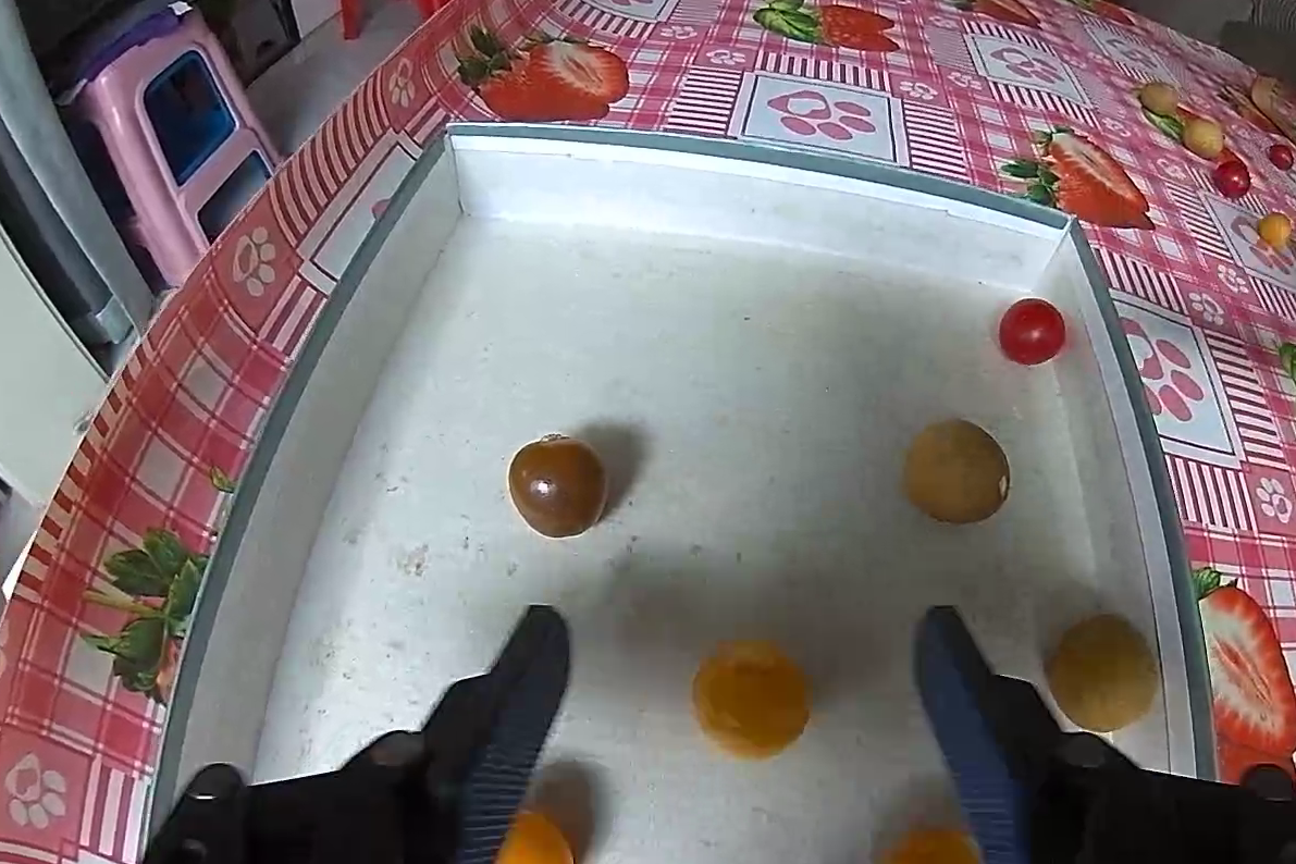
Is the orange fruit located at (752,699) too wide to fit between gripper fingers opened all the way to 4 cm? no
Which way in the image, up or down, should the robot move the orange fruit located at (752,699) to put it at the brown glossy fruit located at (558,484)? up
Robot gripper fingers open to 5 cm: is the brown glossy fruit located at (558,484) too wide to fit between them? no
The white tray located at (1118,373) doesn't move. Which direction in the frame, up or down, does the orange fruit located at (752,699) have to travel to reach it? up
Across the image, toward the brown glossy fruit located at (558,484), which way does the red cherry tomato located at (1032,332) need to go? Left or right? left
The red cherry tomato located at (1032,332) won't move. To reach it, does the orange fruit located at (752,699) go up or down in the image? up
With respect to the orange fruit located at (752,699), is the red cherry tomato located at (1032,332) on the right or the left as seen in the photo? right
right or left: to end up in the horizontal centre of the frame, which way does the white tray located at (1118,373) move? left
